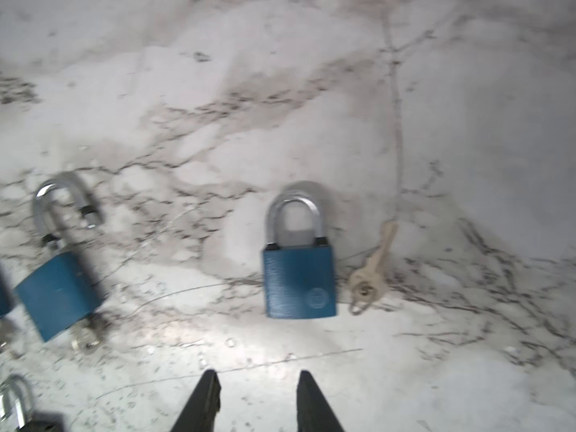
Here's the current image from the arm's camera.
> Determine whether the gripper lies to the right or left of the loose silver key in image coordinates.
Left.
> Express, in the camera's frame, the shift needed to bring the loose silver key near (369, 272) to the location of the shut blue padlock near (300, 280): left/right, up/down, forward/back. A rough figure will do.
Left by 4 cm, down by 0 cm, back by 1 cm.
